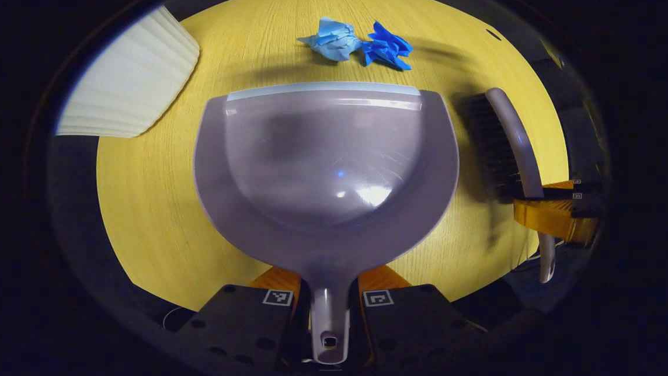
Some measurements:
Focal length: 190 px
For this image, determine the depth of the grey dustpan seen at (329, 156). I need it in millimetres. No need to be exact.
Answer:
around 154 mm
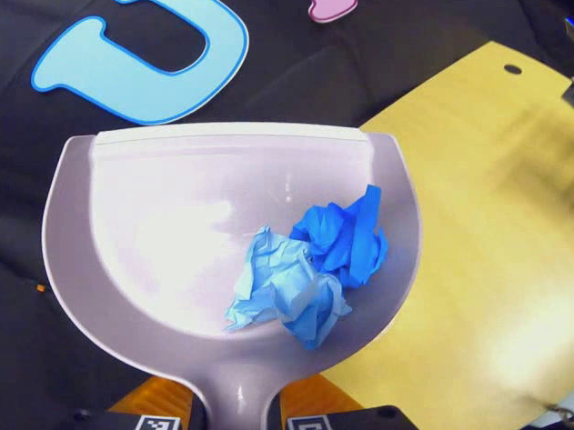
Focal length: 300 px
For this image, determine the depth of the surface at (324, 424). I need it in millimetres. No need to be exact.
Answer:
around 65 mm
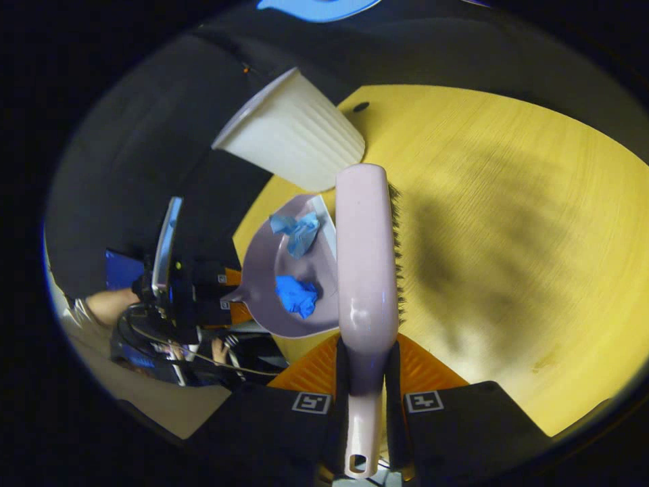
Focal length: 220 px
For this image, determine the depth of the surface at (372, 343). I need it in millimetres. No need to be exact.
Answer:
around 102 mm
